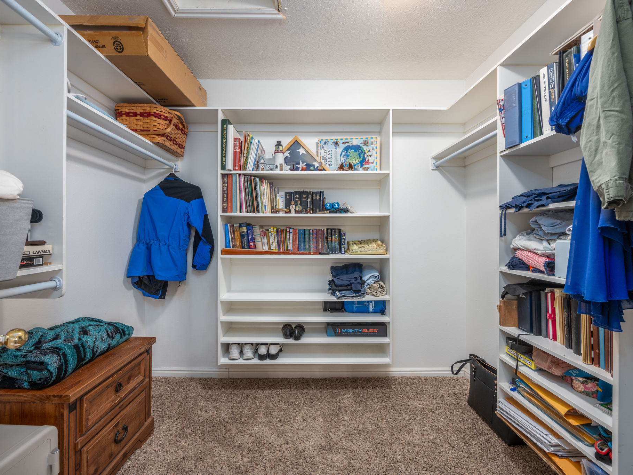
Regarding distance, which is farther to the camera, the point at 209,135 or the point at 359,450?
the point at 209,135

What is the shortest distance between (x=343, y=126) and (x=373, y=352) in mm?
1820

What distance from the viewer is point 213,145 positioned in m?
2.21

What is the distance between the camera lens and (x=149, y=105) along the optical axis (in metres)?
1.69

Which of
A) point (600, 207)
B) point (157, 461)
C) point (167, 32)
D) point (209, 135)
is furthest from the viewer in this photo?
point (209, 135)

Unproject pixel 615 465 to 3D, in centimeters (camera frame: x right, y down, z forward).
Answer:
(103, 79, 98)

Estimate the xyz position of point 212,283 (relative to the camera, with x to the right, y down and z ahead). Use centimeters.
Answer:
(-88, 39, 223)

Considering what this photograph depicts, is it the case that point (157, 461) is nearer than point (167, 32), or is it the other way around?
point (157, 461)

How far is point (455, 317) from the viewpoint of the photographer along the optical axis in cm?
235

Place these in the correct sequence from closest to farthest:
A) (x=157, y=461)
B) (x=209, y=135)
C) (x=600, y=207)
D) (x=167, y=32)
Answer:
(x=600, y=207), (x=157, y=461), (x=167, y=32), (x=209, y=135)

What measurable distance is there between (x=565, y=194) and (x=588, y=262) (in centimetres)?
44

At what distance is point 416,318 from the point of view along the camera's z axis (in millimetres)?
2336

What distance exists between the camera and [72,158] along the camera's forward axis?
149 cm

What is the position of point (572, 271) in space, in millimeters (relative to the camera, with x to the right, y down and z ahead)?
(885, 119, 979)

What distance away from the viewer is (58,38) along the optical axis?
100 centimetres

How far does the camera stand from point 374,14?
5.35ft

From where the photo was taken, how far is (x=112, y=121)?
1.38 metres

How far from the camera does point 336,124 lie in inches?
88.5

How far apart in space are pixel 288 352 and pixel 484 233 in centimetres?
174

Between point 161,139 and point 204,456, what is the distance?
193 centimetres

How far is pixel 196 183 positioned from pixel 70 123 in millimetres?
914

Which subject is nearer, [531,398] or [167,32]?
[531,398]

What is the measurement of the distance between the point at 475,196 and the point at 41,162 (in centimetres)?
262
